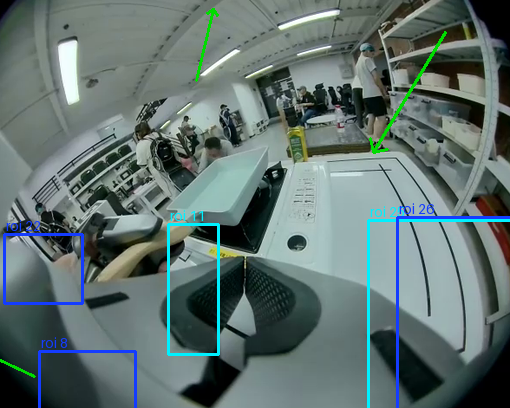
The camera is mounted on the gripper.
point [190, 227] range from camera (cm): 16.0
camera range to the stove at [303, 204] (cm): 20.1
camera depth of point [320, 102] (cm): 286.5
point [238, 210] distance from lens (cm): 17.0
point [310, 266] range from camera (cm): 13.2
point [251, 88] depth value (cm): 473.1
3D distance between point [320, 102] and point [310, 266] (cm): 436.1
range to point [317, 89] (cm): 285.8
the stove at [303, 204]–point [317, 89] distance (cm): 463.8
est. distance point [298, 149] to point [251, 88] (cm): 675.5
